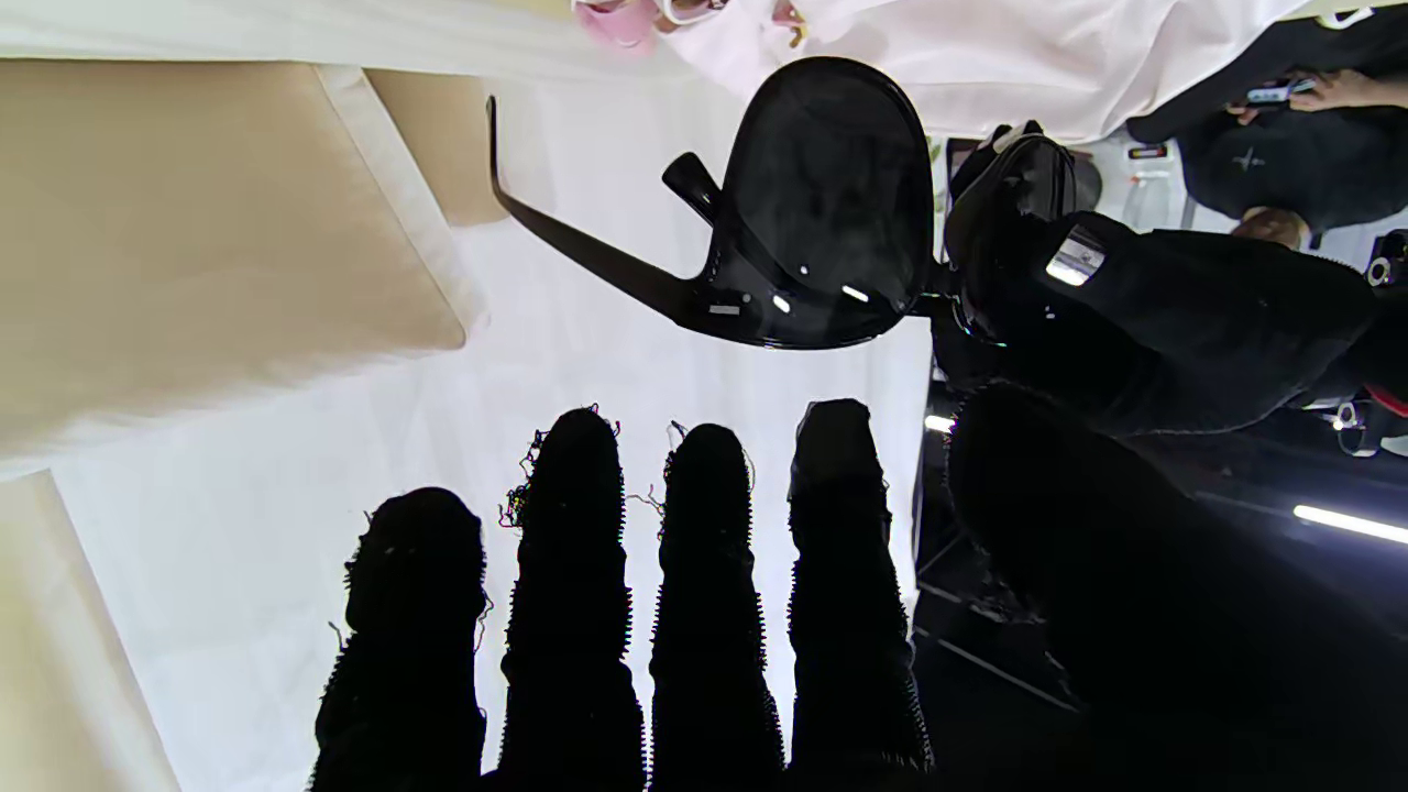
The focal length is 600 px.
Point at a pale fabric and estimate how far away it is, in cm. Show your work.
Pixel: (232, 265)
Edge pixels: (239, 64), (239, 399)
Span in the image = 399 - 64 = 335 px
Actual span ~ 21.8 cm
Distance = focal length * actual span / span in the image = 600 * 21.8 / 335 = 39.0 cm
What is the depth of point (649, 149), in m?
0.637
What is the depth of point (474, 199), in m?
0.502
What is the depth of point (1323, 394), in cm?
19.9
